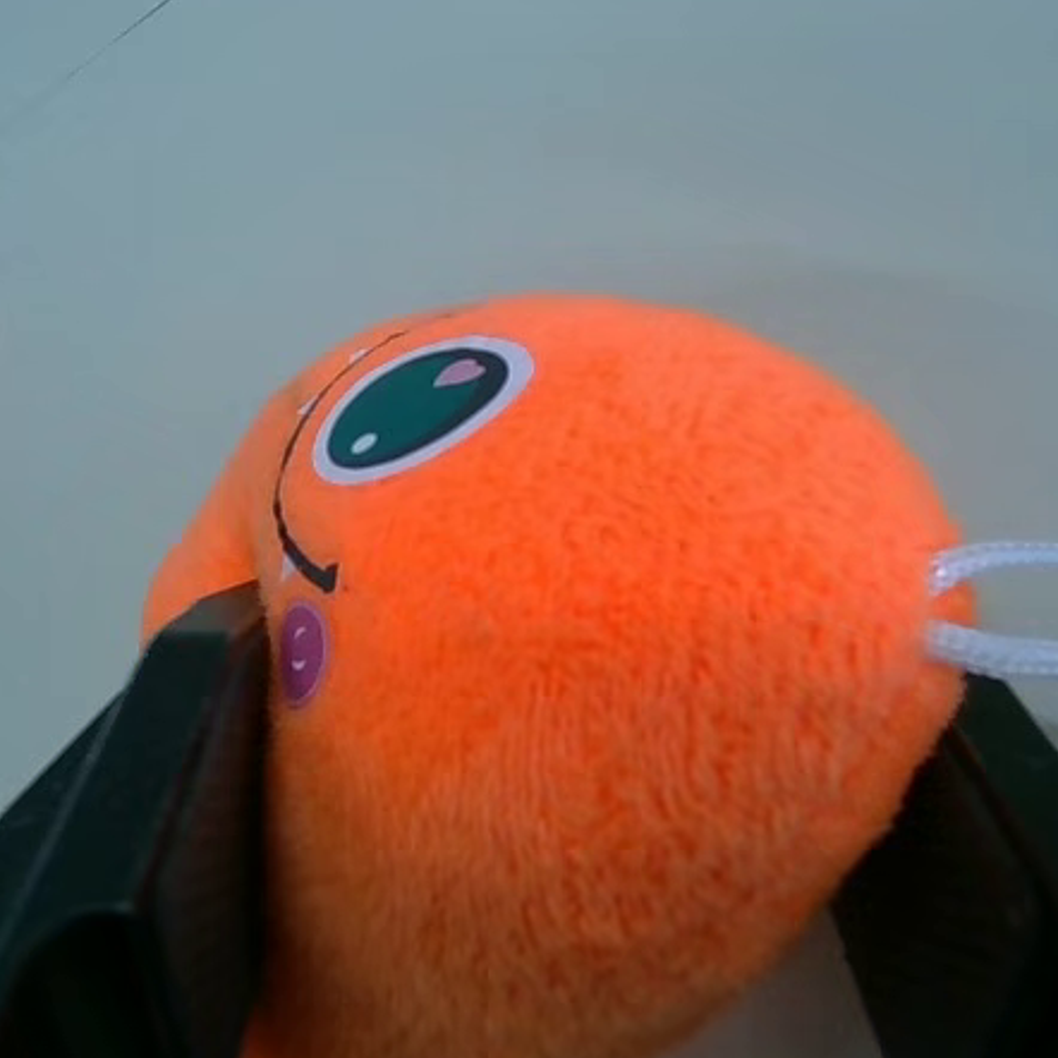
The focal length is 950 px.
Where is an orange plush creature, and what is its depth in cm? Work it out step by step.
Location: (587, 558)
Edge pixels: (272, 748), (967, 602)
Size in pixels = √((967 - 272)² + (748 - 602)²) = 710 px
Actual size ≈ 5.4 cm
Depth = focal length · actual size / size in pixels = 950 · 5.4 / 710 = 7.2 cm
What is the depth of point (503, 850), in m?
0.060
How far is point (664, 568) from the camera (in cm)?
6.5
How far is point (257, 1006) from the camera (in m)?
0.078
